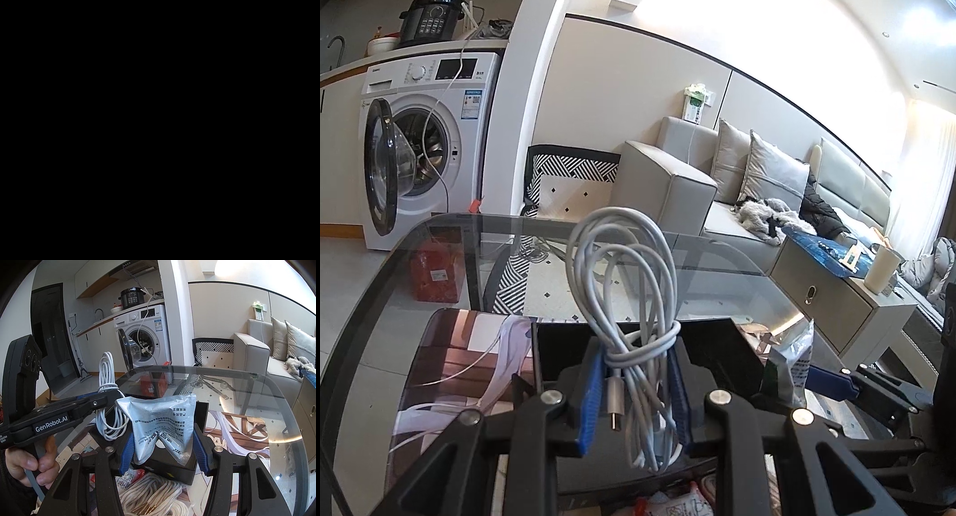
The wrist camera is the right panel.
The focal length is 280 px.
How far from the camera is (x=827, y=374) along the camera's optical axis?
141mm

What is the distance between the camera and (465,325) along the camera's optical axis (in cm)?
23.9

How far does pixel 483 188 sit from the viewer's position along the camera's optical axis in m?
0.935

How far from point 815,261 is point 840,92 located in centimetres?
206.7

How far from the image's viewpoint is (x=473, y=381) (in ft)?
0.624

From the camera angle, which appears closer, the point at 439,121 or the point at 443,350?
the point at 443,350

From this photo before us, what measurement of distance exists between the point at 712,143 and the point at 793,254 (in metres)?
0.921

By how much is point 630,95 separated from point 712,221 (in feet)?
2.870

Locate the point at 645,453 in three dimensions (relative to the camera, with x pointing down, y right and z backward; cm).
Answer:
(8.2, 0.3, -9.4)

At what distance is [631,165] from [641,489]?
1.296 meters

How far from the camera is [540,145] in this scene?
1.355m

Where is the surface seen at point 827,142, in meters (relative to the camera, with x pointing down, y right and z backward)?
(-0.921, 1.464, -1.629)

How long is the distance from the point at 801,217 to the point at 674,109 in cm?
102.7

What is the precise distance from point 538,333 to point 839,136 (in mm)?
2673

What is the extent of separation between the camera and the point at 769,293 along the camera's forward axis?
49.0cm

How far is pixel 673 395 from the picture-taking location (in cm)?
8.9

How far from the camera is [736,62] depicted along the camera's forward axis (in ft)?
4.453

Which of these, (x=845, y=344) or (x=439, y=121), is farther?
(x=439, y=121)

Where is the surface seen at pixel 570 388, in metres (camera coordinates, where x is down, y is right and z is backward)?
(0.043, -0.022, -0.083)

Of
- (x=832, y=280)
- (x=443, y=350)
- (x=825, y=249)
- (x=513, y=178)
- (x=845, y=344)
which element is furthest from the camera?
(x=513, y=178)

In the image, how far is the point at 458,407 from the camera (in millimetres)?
163

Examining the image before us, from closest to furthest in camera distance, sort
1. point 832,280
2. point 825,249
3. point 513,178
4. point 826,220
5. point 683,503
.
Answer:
point 683,503, point 832,280, point 825,249, point 513,178, point 826,220

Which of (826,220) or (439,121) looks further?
(826,220)
